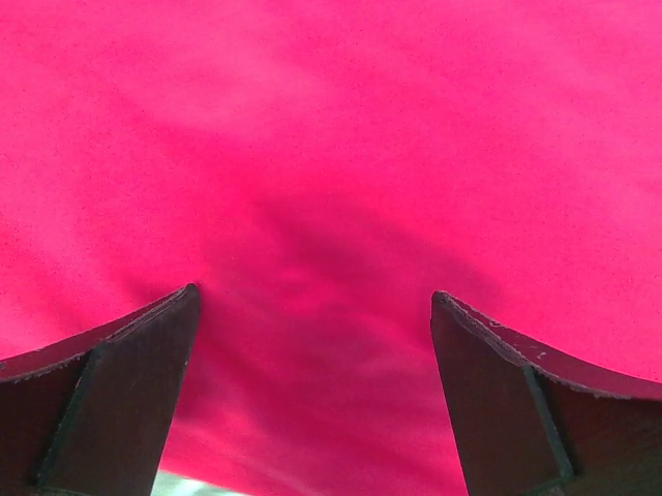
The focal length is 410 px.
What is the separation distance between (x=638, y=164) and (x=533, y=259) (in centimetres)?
6.7

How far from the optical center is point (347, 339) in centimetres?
16.7

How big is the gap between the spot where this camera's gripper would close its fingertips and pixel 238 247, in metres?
0.034

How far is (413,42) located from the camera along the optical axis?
0.154 m

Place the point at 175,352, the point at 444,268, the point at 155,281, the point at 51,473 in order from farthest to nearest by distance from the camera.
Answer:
the point at 444,268
the point at 155,281
the point at 175,352
the point at 51,473

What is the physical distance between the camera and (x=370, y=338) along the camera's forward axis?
16.9 cm

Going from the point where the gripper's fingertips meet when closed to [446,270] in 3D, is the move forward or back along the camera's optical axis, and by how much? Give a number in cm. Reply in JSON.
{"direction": "forward", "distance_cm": 2.2}

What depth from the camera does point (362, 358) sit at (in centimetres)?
17.0

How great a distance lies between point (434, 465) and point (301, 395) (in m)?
0.074

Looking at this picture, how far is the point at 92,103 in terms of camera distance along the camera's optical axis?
0.444 ft

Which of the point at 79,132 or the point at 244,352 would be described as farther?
the point at 244,352

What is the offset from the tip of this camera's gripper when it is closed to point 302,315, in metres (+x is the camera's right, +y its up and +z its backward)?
(-0.005, -0.008, -0.012)

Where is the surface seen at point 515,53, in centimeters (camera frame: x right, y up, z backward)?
(7.5, 8.0, -16.3)

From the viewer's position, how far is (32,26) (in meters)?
0.128

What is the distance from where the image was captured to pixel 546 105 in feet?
0.556

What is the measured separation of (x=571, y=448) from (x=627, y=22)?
0.188 metres

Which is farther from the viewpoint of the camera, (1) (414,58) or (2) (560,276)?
(2) (560,276)

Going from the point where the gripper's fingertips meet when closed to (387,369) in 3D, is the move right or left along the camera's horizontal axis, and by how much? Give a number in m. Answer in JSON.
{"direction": "right", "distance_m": 0.031}

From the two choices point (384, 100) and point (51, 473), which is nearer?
point (51, 473)

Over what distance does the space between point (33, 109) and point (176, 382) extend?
0.333 feet

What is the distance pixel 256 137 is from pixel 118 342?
0.085m

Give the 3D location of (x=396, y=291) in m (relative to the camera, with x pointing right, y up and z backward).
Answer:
(0.028, -0.017, -0.167)

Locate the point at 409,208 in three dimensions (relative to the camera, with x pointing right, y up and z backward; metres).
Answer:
(0.032, 0.017, -0.163)

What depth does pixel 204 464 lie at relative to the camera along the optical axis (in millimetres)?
163

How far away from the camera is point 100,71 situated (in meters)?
0.134

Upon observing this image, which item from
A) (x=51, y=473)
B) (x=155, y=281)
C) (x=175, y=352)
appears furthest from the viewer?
(x=155, y=281)

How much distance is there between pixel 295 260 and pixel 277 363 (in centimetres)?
4.3
